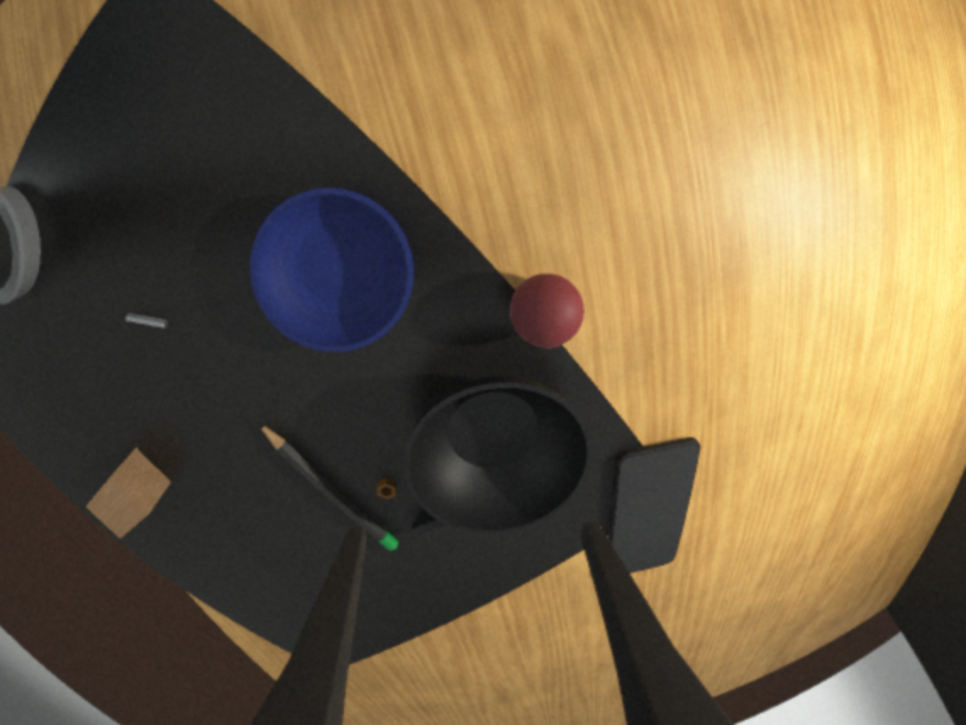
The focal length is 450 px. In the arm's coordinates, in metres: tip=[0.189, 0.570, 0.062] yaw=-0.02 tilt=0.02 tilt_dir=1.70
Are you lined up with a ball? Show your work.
Ball: at (546, 310)
Going straight down, the gripper lands at: (458, 339)
Gap right in the image ≈ 0.041 m
Gap up in the image ≈ 0.030 m
Image right, in the arm's axes = (cos(yaw), sin(yaw)) = (cos(-0.02), sin(-0.02)) = (1.000, -0.020)
Image up, in the arm's axes = (-sin(yaw), cos(yaw)) = (0.020, 1.000)
Move = gap right · image right + gap up · image up = 0.041 · (1.000, -0.020) + 0.030 · (0.020, 1.000) = (0.042, 0.029) m
Goal = tip + move = (0.189, 0.570) + (0.042, 0.029) = (0.231, 0.599) m
Length of the move = √(0.042² + 0.029²) = 0.051 m
Lined up (within 0.02 m)? 0.051 ≥ 0.02, so no
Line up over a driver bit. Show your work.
Driver bit: at (146, 320)
Going straight down, the gripper lands at: (458, 339)
Gap right in the image ≈ -0.202 m
Gap up in the image ≈ 0.018 m
Image right, in the arm's axes = (cos(yaw), sin(yaw)) = (cos(-0.02), sin(-0.02)) = (1.000, -0.020)
Image up, in the arm's axes = (-sin(yaw), cos(yaw)) = (0.020, 1.000)
Move = gap right · image right + gap up · image up = -0.202 · (1.000, -0.020) + 0.018 · (0.020, 1.000) = (-0.202, 0.022) m
Goal = tip + move = (0.189, 0.570) + (-0.202, 0.022) = (-0.013, 0.592) m
Length of the move = √((-0.202)² + 0.022²) = 0.203 m
Lined up before moving (within 0.02 m)? 0.203 ≥ 0.02, so no
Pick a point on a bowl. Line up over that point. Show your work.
Bowl: at (331, 270)
Going straight down, the gripper lands at: (458, 339)
Gap right in the image ≈ -0.071 m
Gap up in the image ≈ 0.043 m
Image right, in the arm's axes = (cos(yaw), sin(yaw)) = (cos(-0.02), sin(-0.02)) = (1.000, -0.020)
Image up, in the arm's axes = (-sin(yaw), cos(yaw)) = (0.020, 1.000)
Move = gap right · image right + gap up · image up = -0.071 · (1.000, -0.020) + 0.043 · (0.020, 1.000) = (-0.070, 0.044) m
Goal = tip + move = (0.189, 0.570) + (-0.070, 0.044) = (0.119, 0.614) m
Length of the move = √((-0.070)² + 0.044²) = 0.083 m
Lined up before moving (within 0.02 m)? 0.083 ≥ 0.02, so no
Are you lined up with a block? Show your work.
Block: at (129, 493)
Going straight down, the gripper lands at: (458, 339)
Gap right in the image ≈ -0.243 m
Gap up in the image ≈ -0.105 m
Image right, in the arm's axes = (cos(yaw), sin(yaw)) = (cos(-0.02), sin(-0.02)) = (1.000, -0.020)
Image up, in the arm's axes = (-sin(yaw), cos(yaw)) = (0.020, 1.000)
Move = gap right · image right + gap up · image up = -0.243 · (1.000, -0.020) + (-0.105) · (0.020, 1.000) = (-0.245, -0.100) m
Goal = tip + move = (0.189, 0.570) + (-0.245, -0.100) = (-0.056, 0.470) m
Length of the move = √((-0.245)² + (-0.100)²) = 0.265 m
Lined up (within 0.02 m)? 0.265 ≥ 0.02, so no
